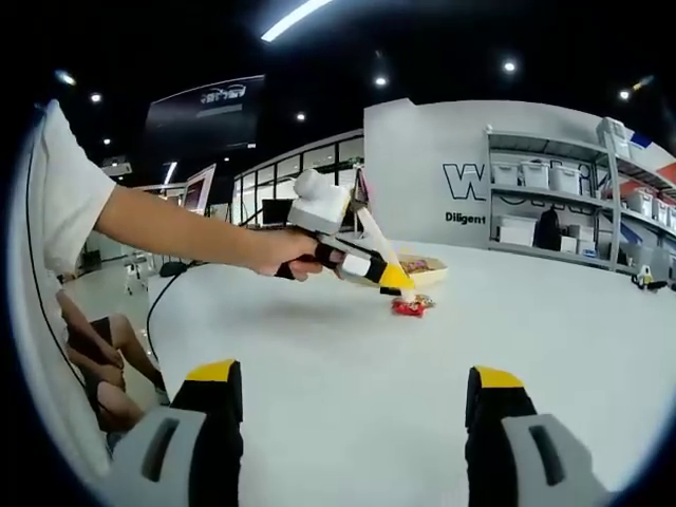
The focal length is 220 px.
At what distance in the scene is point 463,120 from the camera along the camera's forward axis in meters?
2.042

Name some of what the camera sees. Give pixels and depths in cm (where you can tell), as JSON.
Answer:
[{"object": "white table", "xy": [349, 349], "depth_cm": 22.0}, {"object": "container", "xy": [431, 270]}, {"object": "red packet", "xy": [410, 306], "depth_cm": 30.2}]

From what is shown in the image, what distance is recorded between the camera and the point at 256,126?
2.235 ft

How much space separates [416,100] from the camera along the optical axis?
2.268 meters

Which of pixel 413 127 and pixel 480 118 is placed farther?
pixel 413 127

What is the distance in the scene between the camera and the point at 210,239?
0.236 metres

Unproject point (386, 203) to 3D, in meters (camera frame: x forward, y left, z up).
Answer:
(2.845, -0.472, 0.843)

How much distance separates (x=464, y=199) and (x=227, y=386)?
2769 millimetres

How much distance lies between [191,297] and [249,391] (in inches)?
11.82

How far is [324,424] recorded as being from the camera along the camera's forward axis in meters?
0.124

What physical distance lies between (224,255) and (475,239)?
267.0 centimetres

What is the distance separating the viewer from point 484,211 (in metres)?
2.200

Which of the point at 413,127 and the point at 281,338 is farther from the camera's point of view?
the point at 413,127

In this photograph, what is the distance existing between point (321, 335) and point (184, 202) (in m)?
0.987

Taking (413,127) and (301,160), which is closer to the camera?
(413,127)

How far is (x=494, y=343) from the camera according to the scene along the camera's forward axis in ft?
0.672

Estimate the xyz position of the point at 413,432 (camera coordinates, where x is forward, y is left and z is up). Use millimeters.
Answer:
(113, -42, -110)

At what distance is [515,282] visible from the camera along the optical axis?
43.1 centimetres
